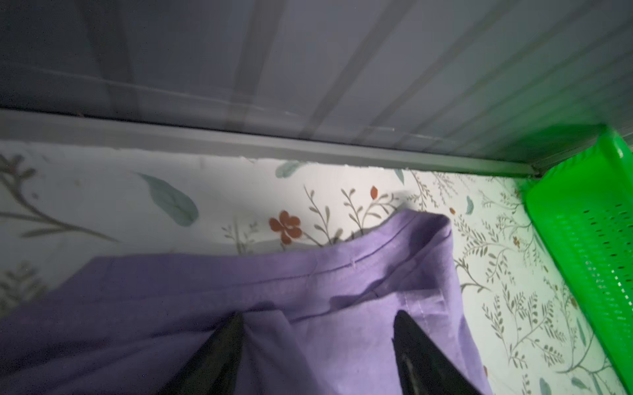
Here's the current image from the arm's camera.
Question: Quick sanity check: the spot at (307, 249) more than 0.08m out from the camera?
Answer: yes

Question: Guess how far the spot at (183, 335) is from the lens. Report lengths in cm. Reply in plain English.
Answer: The spot at (183, 335) lies at roughly 8.8cm from the camera.

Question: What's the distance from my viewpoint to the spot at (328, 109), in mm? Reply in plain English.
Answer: The camera is separated from the spot at (328, 109) by 160mm.

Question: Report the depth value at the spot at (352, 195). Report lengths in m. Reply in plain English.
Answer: Relative to the camera, the spot at (352, 195) sits at a depth of 0.164m.

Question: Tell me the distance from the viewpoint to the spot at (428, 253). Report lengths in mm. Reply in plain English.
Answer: Along the camera's viewing axis, the spot at (428, 253) is 160mm out.

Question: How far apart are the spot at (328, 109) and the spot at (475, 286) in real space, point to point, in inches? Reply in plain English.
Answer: The spot at (328, 109) and the spot at (475, 286) sit about 7.7in from each other.

